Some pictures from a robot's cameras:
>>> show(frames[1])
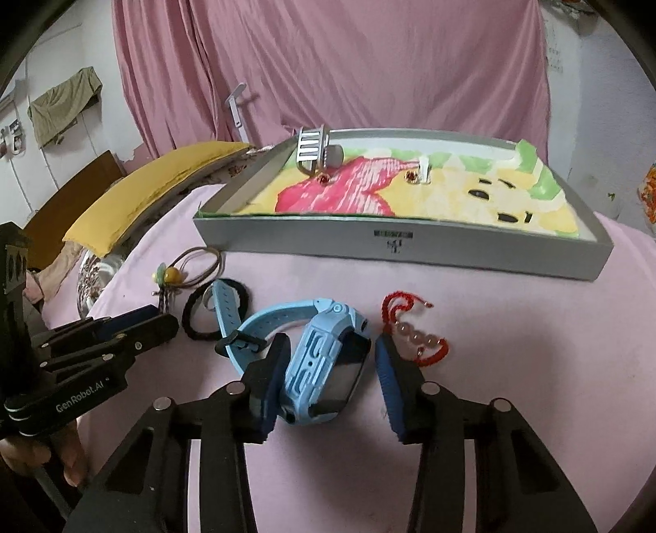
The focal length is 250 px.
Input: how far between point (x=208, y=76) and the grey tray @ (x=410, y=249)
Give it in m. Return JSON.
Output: {"value_m": 1.438}
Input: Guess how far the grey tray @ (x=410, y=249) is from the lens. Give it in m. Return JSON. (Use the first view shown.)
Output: {"value_m": 0.154}
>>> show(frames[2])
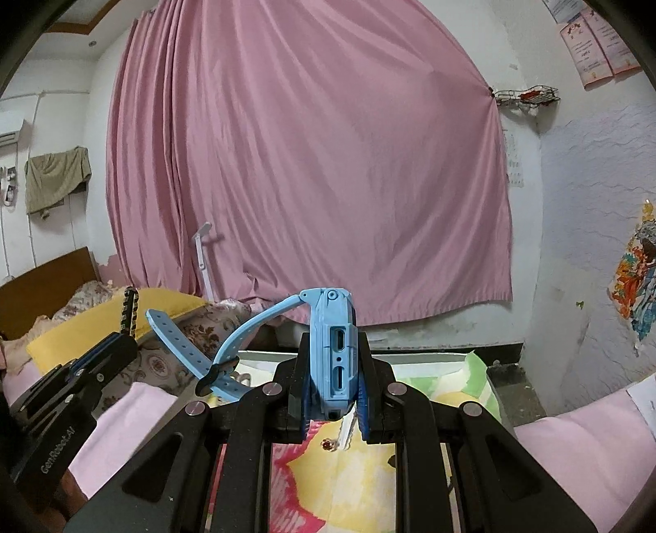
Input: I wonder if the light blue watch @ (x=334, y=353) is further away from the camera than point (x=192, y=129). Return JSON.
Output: {"value": false}
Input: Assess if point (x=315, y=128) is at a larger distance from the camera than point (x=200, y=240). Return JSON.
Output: {"value": false}
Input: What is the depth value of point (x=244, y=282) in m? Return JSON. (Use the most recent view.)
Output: {"value_m": 1.279}
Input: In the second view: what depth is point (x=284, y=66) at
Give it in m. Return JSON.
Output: {"value_m": 0.844}
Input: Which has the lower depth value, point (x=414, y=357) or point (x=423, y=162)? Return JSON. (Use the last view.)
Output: {"value": "point (x=414, y=357)"}
